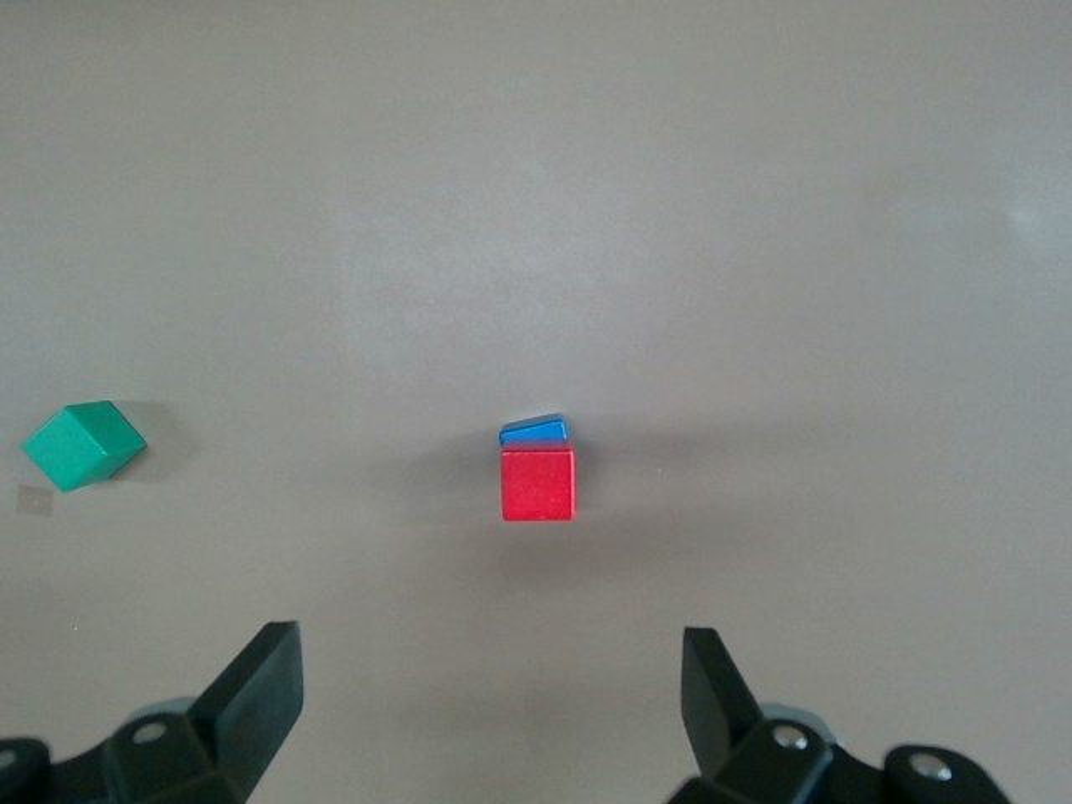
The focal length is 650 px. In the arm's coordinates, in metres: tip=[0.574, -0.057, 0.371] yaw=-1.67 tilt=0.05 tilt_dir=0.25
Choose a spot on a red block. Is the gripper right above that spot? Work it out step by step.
Red block: at (538, 468)
Going straight down, the gripper lands at: (527, 464)
Offset right in the picture ≈ 0.007 m
Offset up in the picture ≈ -0.003 m
Picture right, in the arm's axes = (cos(yaw), sin(yaw)) = (cos(-1.67), sin(-1.67)) = (-0.099, -0.995)
Picture up, in the arm's axes = (-sin(yaw), cos(yaw)) = (0.995, -0.099)
Move = offset right * picture right + offset up * picture up = 0.007 * (-0.099, -0.995) + (-0.003) * (0.995, -0.099) = (-0.004, -0.007) m
Target = tip + move = (0.574, -0.057) + (-0.004, -0.007) = (0.570, -0.064) m
Length of the move = sqrt((-0.004)^2 + (-0.007)^2) = 0.008 m
Lined up (within 0.02 m)? 0.008 < 0.02, so yes
